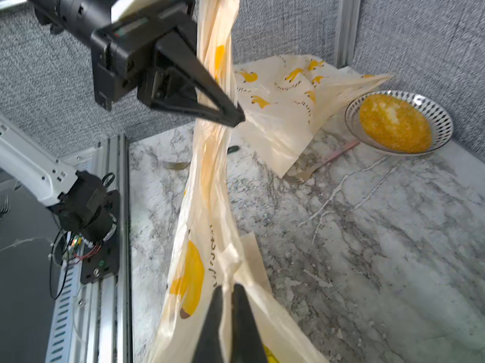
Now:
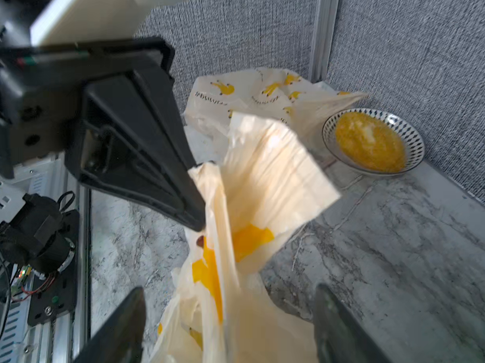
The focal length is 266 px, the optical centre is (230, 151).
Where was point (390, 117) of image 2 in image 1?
[417, 98]
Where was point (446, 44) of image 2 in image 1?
[476, 18]
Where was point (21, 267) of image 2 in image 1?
[73, 236]
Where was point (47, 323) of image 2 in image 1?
[96, 283]
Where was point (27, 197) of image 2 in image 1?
[78, 173]
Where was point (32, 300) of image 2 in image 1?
[83, 263]
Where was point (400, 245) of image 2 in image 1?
[423, 223]
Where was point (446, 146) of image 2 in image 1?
[478, 125]
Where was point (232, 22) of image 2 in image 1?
[256, 13]
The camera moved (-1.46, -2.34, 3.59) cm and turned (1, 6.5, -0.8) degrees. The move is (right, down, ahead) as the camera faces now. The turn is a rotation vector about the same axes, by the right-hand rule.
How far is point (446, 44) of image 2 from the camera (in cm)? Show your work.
Match in image 1: (476, 18)
Lens distortion: small, but non-square pixels can throw off triangulation
Depth by eye: about 52.4 cm
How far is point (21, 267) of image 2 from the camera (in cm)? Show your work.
Match in image 1: (73, 236)
Lens distortion: small, but non-square pixels can throw off triangulation
Depth by eye: about 49.2 cm
